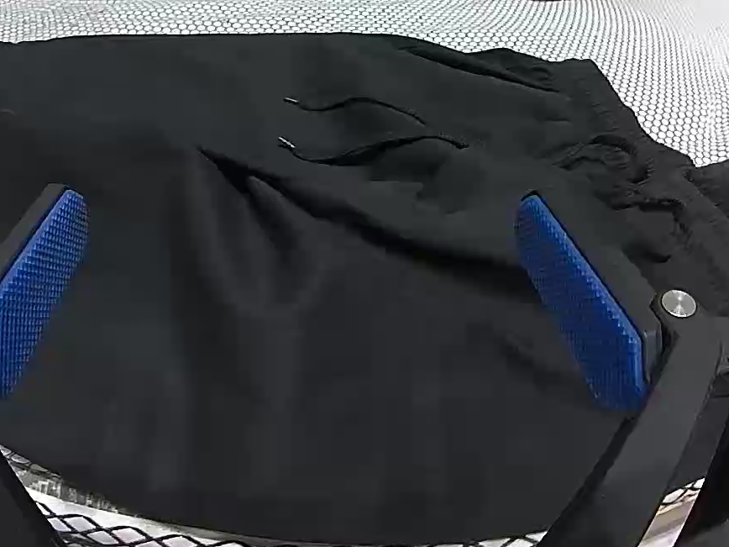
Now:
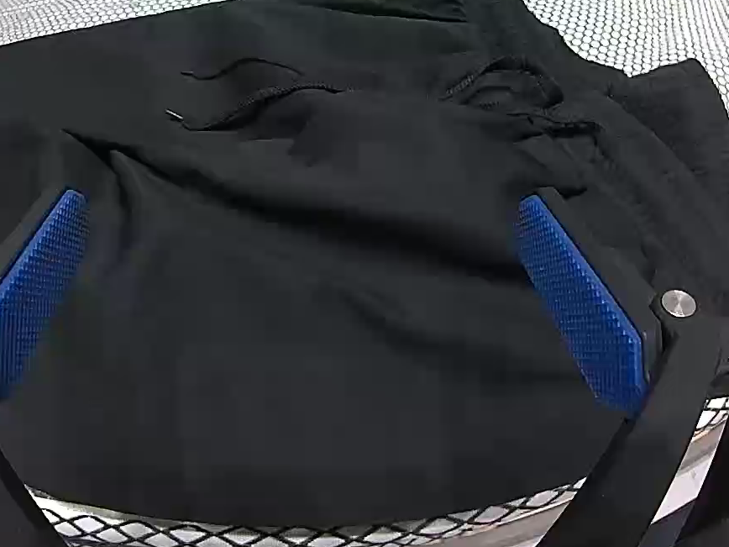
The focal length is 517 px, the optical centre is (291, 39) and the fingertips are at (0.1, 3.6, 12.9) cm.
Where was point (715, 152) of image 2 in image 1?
out of view
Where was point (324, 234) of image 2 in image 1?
[457, 277]
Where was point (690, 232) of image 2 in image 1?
out of view
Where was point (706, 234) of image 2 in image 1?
out of view
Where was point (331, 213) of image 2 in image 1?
[472, 260]
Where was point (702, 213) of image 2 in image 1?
out of view
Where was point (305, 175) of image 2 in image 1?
[446, 221]
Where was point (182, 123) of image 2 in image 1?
[295, 152]
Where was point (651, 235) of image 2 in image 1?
[716, 300]
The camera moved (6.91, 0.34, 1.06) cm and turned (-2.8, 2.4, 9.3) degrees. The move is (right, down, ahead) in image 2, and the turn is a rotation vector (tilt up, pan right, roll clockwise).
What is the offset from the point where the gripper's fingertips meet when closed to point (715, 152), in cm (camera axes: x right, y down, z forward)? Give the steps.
Same point in image 1: out of view, so can't triangulate
Depth by eye ≈ 17.5 cm
Right of the camera ≈ 19.6 cm
Down from the camera ≈ 5.2 cm
From the fingertips = (right, down, depth) - fingertips = (19.6, 5.2, 17.5) - (0.1, 3.6, 12.9) = (19.5, 1.6, 4.6) cm
If I closed now, would that point be between the fingertips? no
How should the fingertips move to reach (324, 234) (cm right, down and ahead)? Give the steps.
Same point in image 1: (457, 277)
Lens distortion: too large to triangulate
Depth by eye ≈ 19.1 cm
Right of the camera ≈ 1.3 cm
Down from the camera ≈ 7.6 cm
From the fingertips = (right, down, depth) - fingertips = (1.3, 7.6, 19.1) - (0.1, 3.6, 12.9) = (1.2, 4.0, 6.2) cm
If I closed now, would that point be between the fingertips? no
